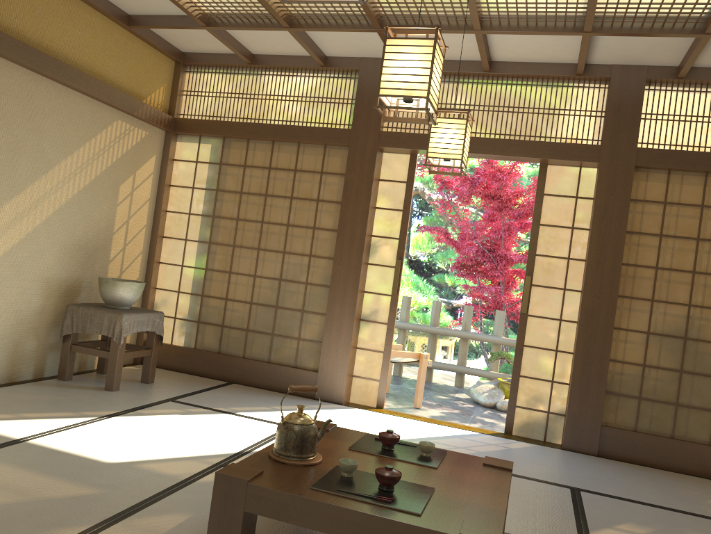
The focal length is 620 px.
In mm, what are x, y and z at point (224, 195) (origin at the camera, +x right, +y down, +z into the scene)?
(-1227, -674, 5774)

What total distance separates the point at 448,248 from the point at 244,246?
6253mm

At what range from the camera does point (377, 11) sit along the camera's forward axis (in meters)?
4.29

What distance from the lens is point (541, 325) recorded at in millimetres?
5012

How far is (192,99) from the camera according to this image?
233 inches

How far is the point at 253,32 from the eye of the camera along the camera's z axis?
5.12 m

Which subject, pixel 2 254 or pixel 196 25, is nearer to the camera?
pixel 2 254

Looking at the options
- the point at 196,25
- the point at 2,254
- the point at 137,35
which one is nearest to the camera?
the point at 2,254

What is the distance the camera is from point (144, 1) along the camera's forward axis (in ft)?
15.7

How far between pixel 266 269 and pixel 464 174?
2428 millimetres

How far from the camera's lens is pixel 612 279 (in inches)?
185

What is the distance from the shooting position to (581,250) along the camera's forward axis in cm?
496

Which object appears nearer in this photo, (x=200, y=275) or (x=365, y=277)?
(x=365, y=277)

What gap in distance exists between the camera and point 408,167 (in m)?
5.38

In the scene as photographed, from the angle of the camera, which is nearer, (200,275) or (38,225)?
(38,225)

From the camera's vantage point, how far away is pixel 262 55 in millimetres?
5636

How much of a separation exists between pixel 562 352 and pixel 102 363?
379 centimetres

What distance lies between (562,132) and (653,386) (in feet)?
6.84

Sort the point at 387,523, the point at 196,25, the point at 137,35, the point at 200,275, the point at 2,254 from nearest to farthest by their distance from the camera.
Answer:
1. the point at 387,523
2. the point at 2,254
3. the point at 196,25
4. the point at 137,35
5. the point at 200,275

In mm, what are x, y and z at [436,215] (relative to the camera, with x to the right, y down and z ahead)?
(1490, -940, 11341)

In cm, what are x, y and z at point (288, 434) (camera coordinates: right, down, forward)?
(-26, 66, 244)

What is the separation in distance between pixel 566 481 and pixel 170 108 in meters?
4.66

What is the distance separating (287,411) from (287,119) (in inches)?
103
